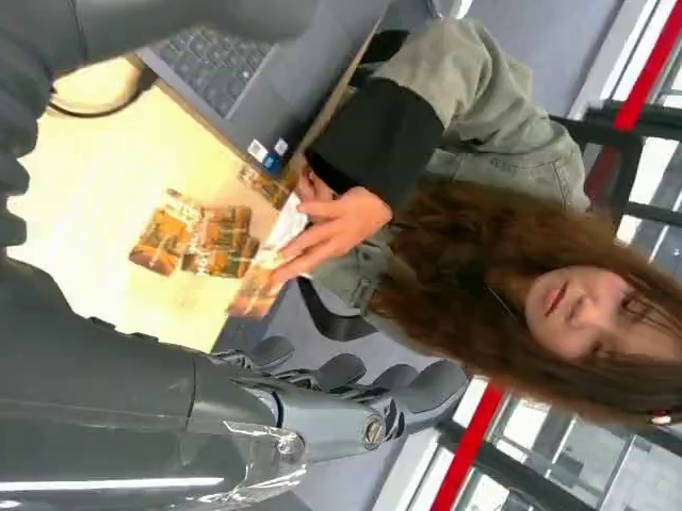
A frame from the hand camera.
Question: Estimate the real-world distance between point x=140, y=312 and point x=315, y=97. (Unit: cm)
Answer: 32.9 centimeters.

Question: Estimate the real-world distance between point x=604, y=457 and point x=54, y=248. (Unit: cm)
Answer: 330.6 centimeters.

Question: Estimate the real-world distance between point x=597, y=468 and point x=178, y=164. (Unit: cm)
Answer: 325.6 centimeters.

Question: What distance is point x=140, y=312 from the camera at (cm)?
Answer: 50.7 centimeters.

Question: Which sits closer to the camera, point x=54, y=248 or point x=313, y=351, in this frame?
Answer: Point x=54, y=248.

Question: Work out how far point x=597, y=468 is from the camera's viewpoint. (Unit: cm)
Answer: 282.7 centimeters.

Question: State how much farther from the camera point x=315, y=97 is than point x=178, y=164. (Unit: cm)
Answer: 9.2 centimeters.

